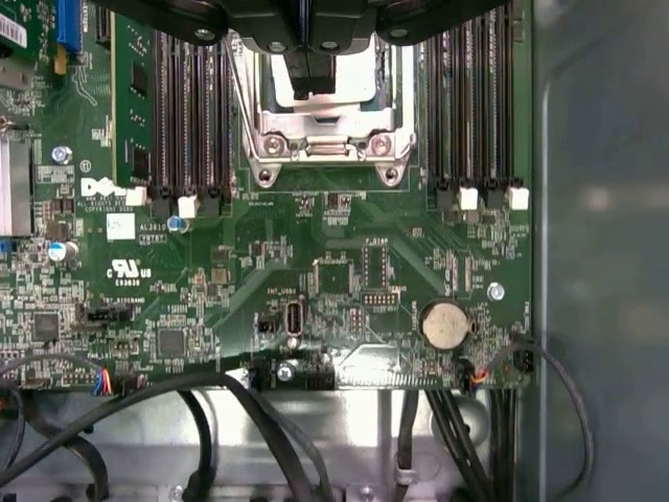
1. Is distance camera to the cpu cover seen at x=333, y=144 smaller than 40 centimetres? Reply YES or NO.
YES.
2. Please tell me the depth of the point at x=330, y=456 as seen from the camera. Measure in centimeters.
20.2 centimetres.
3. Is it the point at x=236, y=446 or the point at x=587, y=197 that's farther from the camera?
The point at x=236, y=446.
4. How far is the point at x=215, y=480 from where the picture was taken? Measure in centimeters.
20.2 centimetres.
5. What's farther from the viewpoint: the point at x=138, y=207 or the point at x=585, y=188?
The point at x=138, y=207.
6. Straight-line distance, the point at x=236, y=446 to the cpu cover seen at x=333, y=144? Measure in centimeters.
15.1 centimetres.
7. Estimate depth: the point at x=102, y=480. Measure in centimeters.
17.8 centimetres.
